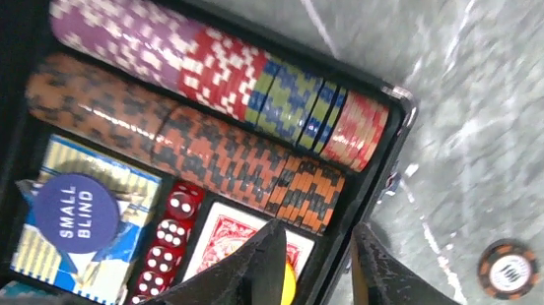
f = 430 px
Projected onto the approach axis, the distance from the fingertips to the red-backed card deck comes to 6 cm.
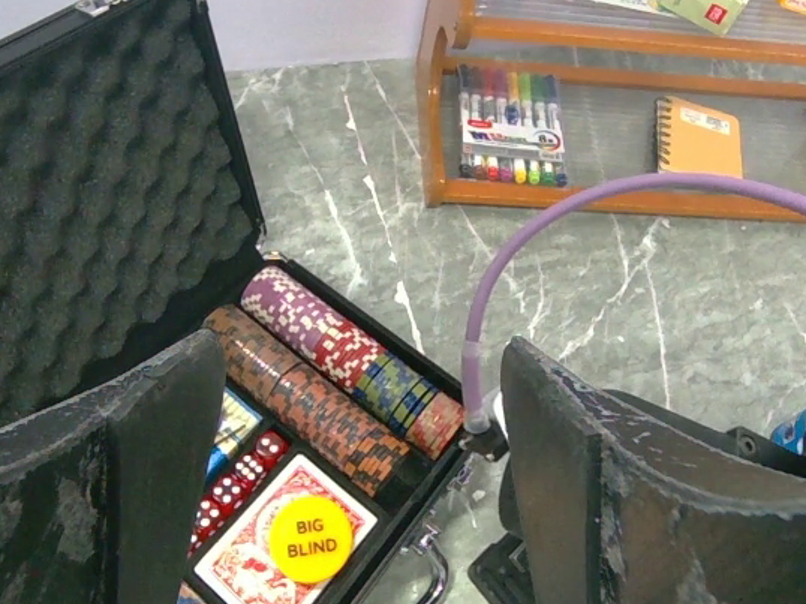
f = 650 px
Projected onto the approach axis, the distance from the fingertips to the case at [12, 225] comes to 14 cm.
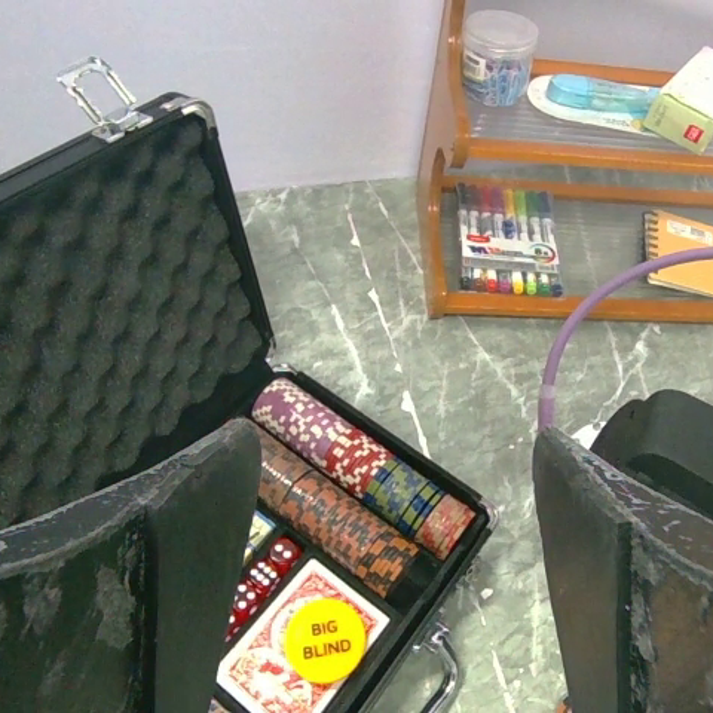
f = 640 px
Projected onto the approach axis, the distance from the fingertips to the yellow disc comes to 3 cm.
